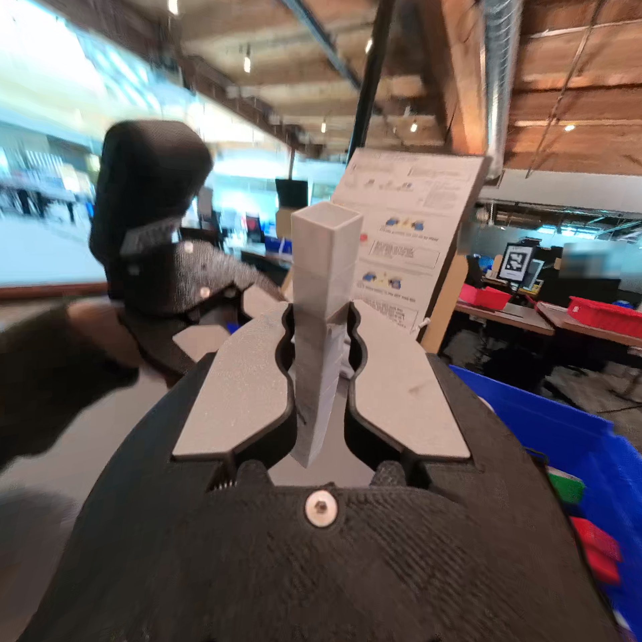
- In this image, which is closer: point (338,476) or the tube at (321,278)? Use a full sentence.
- For point (338,476) versus the tube at (321,278), closer to the camera is the tube at (321,278).
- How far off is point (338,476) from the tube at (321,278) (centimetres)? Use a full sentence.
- Measured in 3D, the distance from the tube at (321,278) to point (338,476) is 30.4 cm.
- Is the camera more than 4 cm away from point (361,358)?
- yes
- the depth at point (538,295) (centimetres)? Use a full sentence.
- The picture puts point (538,295) at a depth of 226.6 cm.
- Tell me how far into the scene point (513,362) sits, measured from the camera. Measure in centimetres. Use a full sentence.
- From the look of it, point (513,362) is 181.6 cm from the camera.
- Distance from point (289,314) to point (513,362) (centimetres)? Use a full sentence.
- The segment joining point (513,362) and point (289,314) has a length of 216.1 cm.
